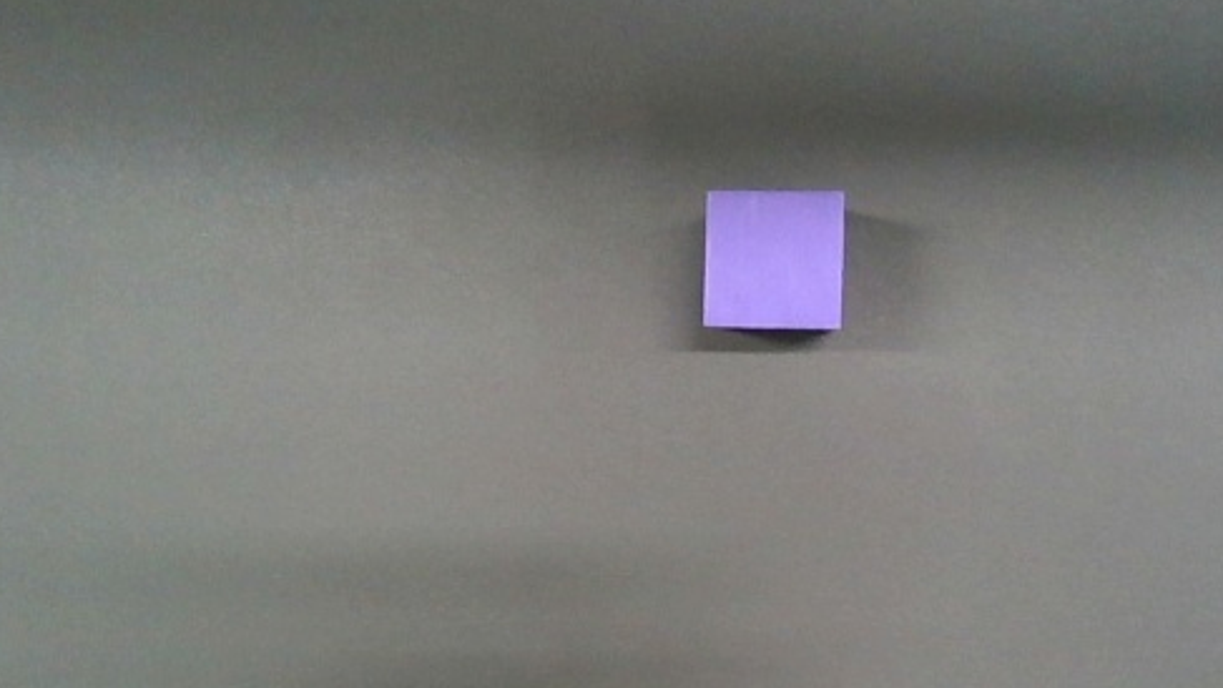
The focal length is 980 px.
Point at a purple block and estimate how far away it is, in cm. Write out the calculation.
Location: (774, 242)
Opposite edges: (772, 327), (776, 191)
Apparent size = √((776 − 772)² + (327 − 191)²) = 136 px
Actual size ≈ 6.0 cm
Depth = focal length × actual size / apparent size = 980 × 6.0 / 136 = 43.2 cm
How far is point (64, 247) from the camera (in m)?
0.517
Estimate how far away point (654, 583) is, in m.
0.516
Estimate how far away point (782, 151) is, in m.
0.483
